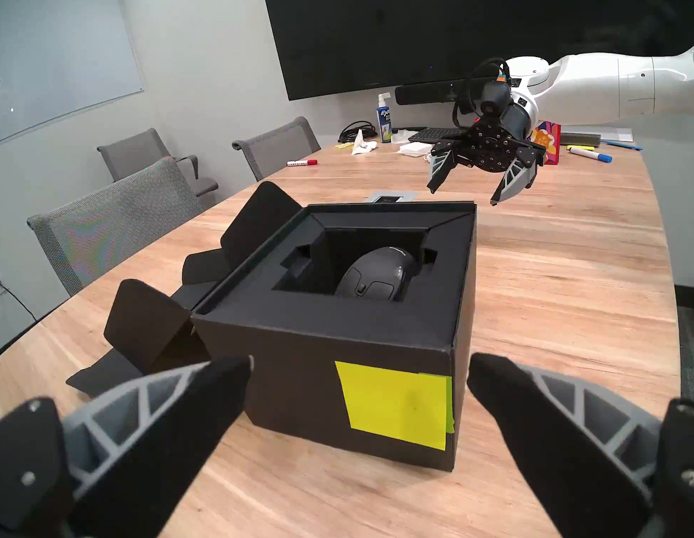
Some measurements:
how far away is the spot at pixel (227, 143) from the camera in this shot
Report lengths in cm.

~218.2cm.

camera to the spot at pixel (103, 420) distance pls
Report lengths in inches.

~2.7in.

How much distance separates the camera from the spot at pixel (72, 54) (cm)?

~183.0cm.

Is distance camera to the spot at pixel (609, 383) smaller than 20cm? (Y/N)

N.

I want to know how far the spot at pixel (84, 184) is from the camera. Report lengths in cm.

~210.4cm.

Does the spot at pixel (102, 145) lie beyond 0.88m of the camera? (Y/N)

Y.

